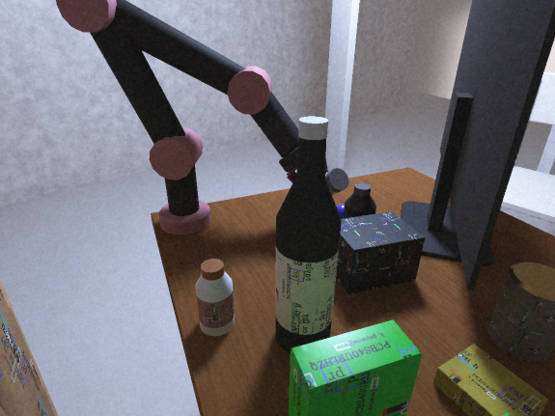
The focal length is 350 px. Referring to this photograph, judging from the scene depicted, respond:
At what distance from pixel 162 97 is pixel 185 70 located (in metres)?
0.065

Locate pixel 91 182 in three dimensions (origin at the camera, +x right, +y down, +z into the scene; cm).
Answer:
(-127.6, -17.3, 245.1)

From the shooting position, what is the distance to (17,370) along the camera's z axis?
75.9cm

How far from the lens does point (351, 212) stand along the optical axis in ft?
2.137

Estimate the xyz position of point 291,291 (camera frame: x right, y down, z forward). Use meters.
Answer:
(0.017, 0.098, 0.422)

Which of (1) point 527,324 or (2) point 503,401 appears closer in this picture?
(2) point 503,401

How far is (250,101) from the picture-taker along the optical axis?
26.39 inches

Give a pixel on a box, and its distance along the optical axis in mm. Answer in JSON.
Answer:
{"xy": [377, 252], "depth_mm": 548}

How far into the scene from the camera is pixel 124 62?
1.951 ft

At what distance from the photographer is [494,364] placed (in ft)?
1.389

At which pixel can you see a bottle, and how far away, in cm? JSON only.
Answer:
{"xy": [214, 298], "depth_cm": 46.7}

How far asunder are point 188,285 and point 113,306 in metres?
0.995

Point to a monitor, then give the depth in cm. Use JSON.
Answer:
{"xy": [489, 112], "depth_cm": 47.8}

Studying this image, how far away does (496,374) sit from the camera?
16.17 inches

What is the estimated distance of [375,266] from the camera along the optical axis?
0.561 m

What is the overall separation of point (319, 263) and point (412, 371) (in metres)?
0.151

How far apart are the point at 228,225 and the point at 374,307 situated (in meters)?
0.355

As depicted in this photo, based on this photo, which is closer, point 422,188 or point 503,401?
point 503,401

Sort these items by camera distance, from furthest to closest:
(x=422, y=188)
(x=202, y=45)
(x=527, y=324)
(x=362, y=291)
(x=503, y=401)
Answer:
(x=422, y=188), (x=202, y=45), (x=362, y=291), (x=527, y=324), (x=503, y=401)

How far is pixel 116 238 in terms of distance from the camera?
1847mm
